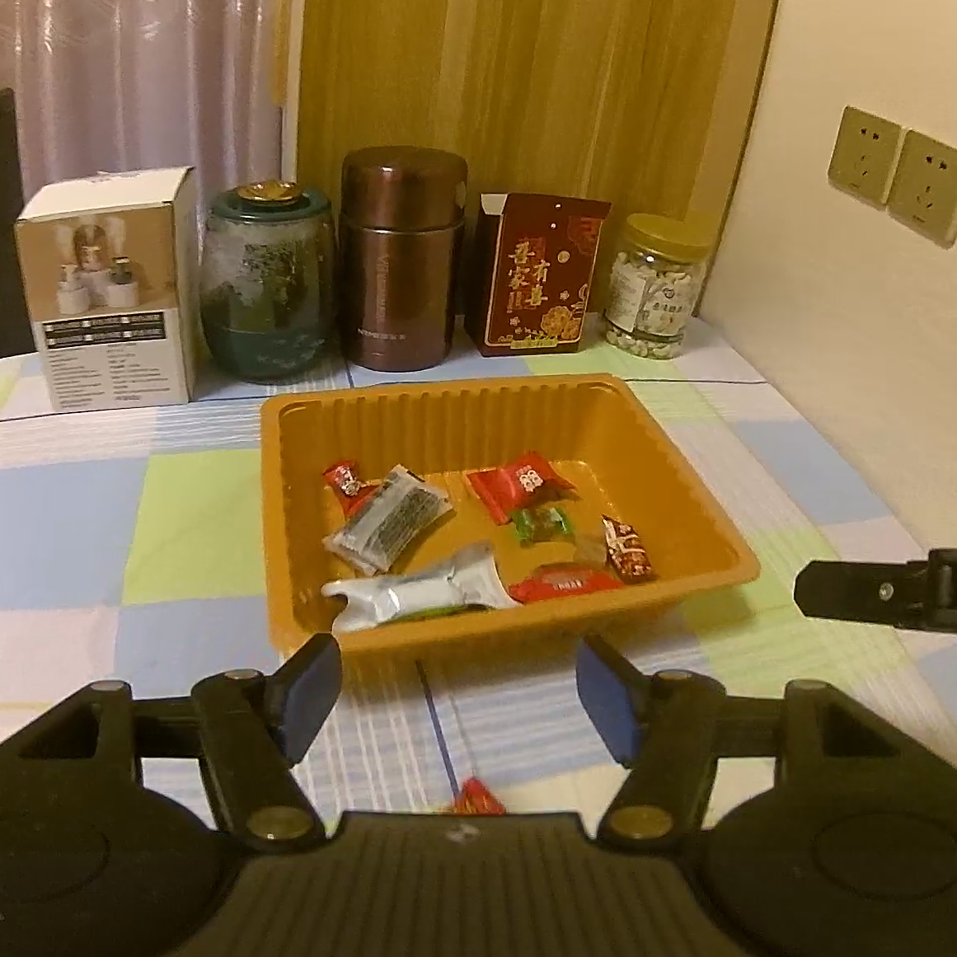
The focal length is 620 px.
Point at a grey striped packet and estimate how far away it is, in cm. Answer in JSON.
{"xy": [391, 520], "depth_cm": 38.7}
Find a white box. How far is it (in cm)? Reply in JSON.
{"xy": [107, 293], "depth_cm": 40.2}
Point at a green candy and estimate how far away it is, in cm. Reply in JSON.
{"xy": [541, 526], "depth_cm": 41.1}
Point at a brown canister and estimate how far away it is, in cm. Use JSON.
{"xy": [404, 260], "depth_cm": 49.3}
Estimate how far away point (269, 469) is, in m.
0.349
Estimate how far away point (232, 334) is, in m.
0.483
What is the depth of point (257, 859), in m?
0.054
